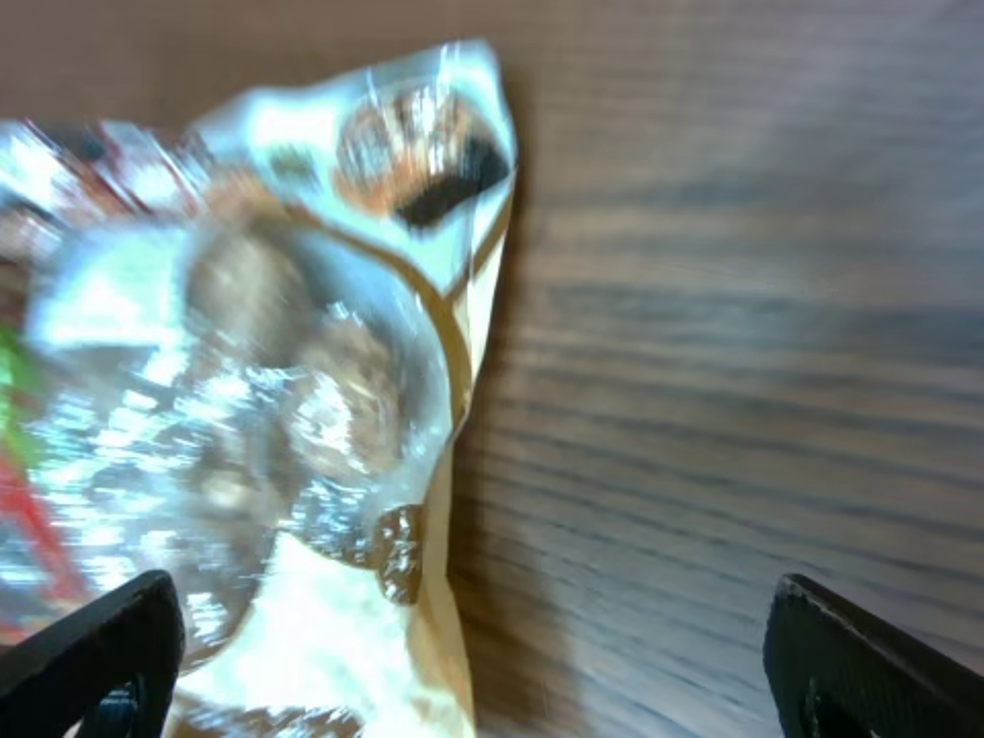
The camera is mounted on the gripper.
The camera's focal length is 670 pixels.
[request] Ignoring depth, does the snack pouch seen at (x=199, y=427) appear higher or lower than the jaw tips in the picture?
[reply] higher
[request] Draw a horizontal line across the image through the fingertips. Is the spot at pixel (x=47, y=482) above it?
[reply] yes
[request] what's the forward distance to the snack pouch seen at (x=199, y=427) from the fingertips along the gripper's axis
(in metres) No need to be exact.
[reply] 0.07m
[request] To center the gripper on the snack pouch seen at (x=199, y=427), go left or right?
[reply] left
